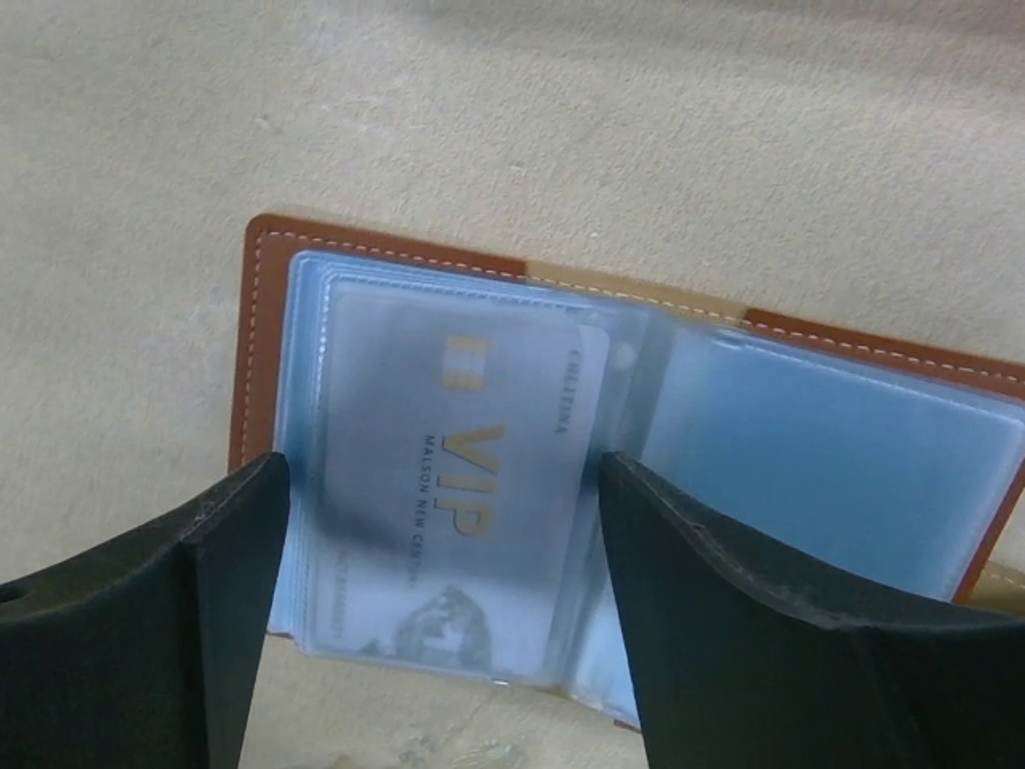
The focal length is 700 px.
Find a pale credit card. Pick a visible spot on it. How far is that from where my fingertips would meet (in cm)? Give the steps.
Where the fingertips would meet: pixel (442, 467), depth ≈ 15.0 cm
Pale credit card: pixel (463, 377), depth ≈ 14.1 cm
Forward = object depth − fingertip depth = 14.1 − 15.0 = -0.9 cm
Right of the fingertips ≈ 0.4 cm
Down from the fingertips ≈ -1.9 cm
Total distance = √(forward² + right² + down²) = √((-0.9)² + 0.4² + (-1.9)²) = 2.1 cm
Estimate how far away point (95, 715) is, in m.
0.068
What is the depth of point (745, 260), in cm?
13.6
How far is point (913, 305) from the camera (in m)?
0.135
